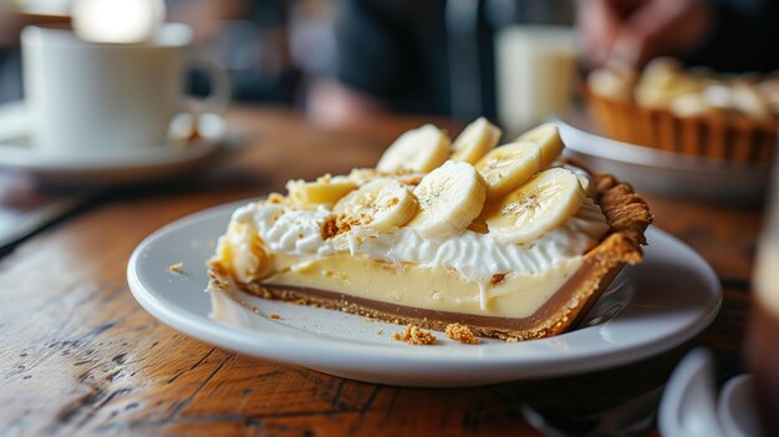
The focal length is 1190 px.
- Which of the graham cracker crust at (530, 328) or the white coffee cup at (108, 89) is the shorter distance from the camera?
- the graham cracker crust
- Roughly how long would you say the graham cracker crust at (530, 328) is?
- 13.6 centimetres
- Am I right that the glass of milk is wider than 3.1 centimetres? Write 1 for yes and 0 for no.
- 1
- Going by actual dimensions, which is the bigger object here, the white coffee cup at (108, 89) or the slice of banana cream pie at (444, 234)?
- the slice of banana cream pie
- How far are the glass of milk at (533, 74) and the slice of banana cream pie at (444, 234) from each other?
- 51.8 centimetres
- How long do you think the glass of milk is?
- 8.6 centimetres
